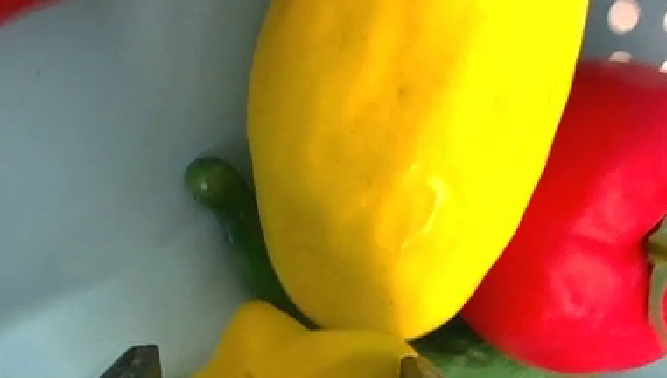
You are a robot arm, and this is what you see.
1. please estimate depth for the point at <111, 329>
Around 16.3 centimeters.
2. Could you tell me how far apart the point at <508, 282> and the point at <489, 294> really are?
roughly 0.7 centimeters
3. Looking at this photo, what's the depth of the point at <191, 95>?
Roughly 16.3 centimeters from the viewpoint.
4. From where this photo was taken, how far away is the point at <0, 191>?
Approximately 14.1 centimeters.
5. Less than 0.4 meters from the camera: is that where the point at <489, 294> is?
Yes
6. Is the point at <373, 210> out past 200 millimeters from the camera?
No
